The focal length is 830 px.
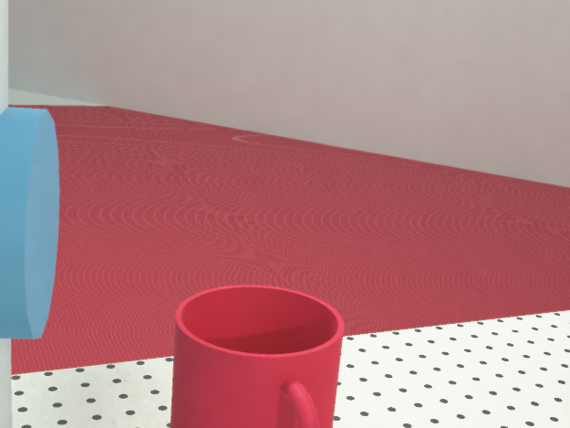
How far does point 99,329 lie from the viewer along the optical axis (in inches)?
79.62

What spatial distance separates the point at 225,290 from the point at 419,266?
7.153 ft

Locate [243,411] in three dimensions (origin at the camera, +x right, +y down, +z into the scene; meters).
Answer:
(-0.021, 0.099, 0.420)

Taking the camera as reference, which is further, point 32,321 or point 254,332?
point 254,332

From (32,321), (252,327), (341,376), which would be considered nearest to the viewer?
(32,321)

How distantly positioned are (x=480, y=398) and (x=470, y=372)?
0.04 metres

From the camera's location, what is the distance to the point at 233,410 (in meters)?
0.42

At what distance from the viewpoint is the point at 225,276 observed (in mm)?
2415

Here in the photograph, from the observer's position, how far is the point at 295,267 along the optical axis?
2522 mm

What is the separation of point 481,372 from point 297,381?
0.24m

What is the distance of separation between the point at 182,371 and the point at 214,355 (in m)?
0.03

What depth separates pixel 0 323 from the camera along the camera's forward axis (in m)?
0.32

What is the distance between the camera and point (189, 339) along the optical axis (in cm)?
42.6

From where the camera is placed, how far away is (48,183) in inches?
13.85

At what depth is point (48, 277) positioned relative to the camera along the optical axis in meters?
0.36

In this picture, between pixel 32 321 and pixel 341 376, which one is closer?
pixel 32 321

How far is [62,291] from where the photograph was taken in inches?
87.39

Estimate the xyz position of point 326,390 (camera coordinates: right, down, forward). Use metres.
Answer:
(0.022, 0.093, 0.439)

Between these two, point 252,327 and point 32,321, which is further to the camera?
point 252,327

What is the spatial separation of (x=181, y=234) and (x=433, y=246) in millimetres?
852

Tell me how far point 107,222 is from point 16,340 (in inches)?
34.93

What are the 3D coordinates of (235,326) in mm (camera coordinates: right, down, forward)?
(-30, 67, 500)

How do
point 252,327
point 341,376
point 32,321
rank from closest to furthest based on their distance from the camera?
1. point 32,321
2. point 252,327
3. point 341,376
